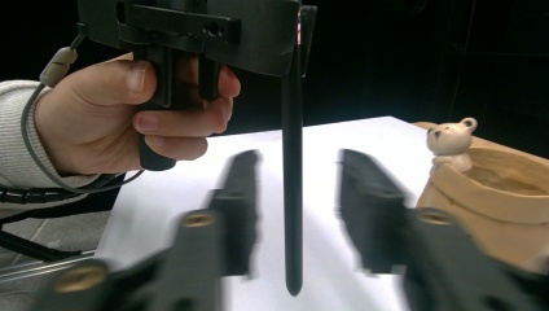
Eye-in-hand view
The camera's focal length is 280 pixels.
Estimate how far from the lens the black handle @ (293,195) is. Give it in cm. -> Its depth is about 10 cm.
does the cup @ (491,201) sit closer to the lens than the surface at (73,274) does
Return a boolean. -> False
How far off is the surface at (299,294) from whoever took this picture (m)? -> Looks like 0.19 m.
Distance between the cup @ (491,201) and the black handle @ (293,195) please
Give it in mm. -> Somewhere around 141 mm.
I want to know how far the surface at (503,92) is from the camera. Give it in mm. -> Estimated at 1199 mm.
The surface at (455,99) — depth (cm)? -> Around 133 cm.
